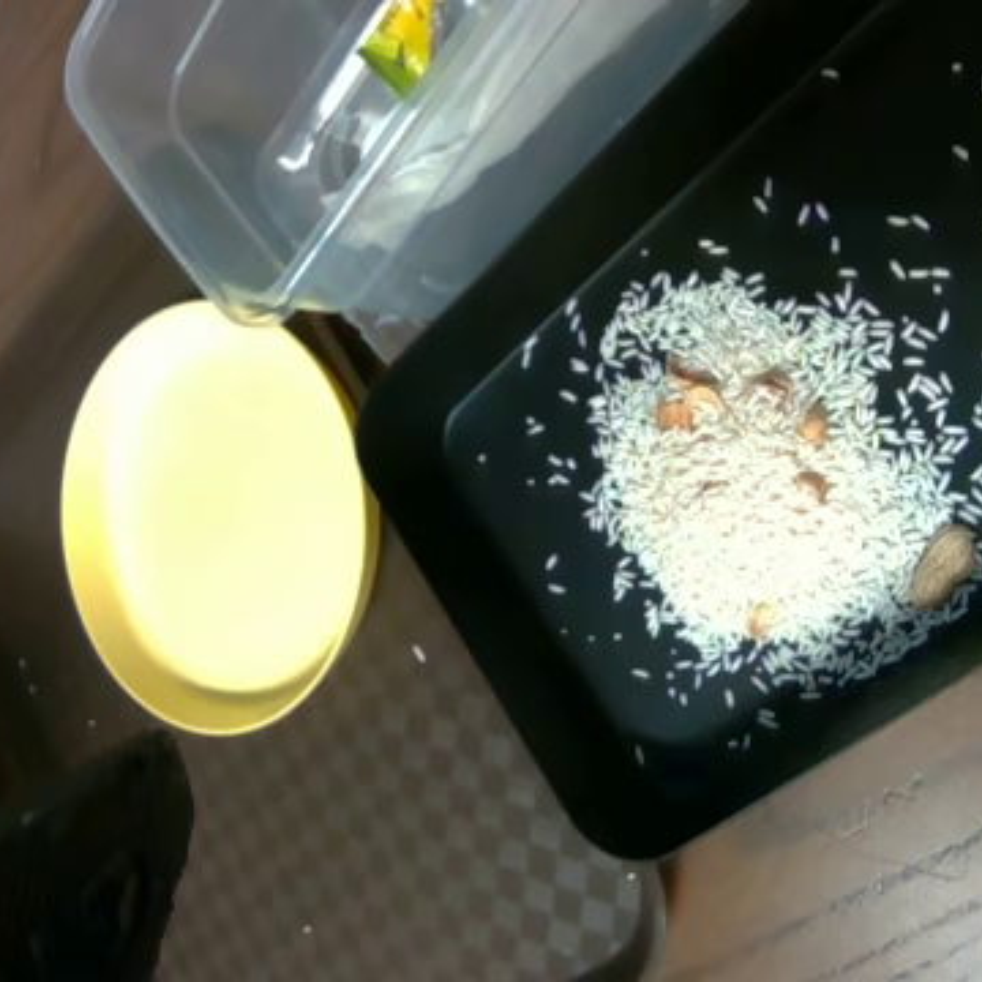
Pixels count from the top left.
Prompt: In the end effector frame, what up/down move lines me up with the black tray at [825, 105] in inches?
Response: 2.6 inches up

